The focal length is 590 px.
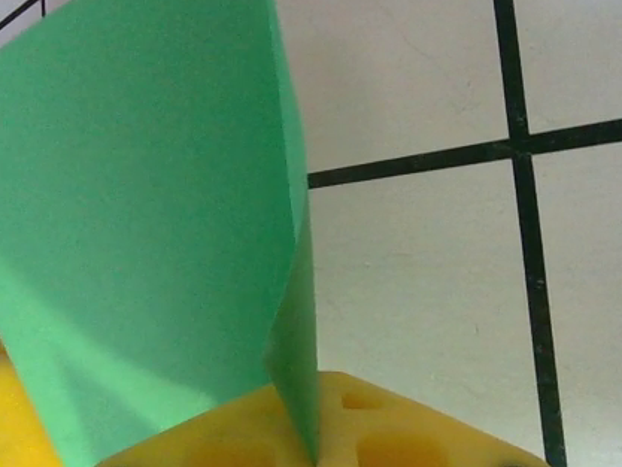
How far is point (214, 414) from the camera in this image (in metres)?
0.079

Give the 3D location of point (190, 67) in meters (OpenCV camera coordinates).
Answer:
(-0.020, -0.028, 0.096)

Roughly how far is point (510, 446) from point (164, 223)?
0.201 ft

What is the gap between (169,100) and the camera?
3.80 inches

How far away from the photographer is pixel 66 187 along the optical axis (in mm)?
99

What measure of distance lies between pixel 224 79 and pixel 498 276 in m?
0.065

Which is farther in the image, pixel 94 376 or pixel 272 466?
pixel 94 376

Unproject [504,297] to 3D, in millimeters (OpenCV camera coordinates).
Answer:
(38, 12, 117)

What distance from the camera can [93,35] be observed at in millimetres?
97

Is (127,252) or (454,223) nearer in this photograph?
(127,252)

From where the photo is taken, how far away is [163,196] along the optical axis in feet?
0.321

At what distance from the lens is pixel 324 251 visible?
14.8cm

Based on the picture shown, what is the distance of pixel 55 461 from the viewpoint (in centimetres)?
11.0

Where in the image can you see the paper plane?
[123,199]

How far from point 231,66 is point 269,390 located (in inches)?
2.03

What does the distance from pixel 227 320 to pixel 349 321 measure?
51 mm

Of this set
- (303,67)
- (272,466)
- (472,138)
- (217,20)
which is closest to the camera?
(272,466)

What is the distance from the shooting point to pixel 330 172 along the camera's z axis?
0.144 metres
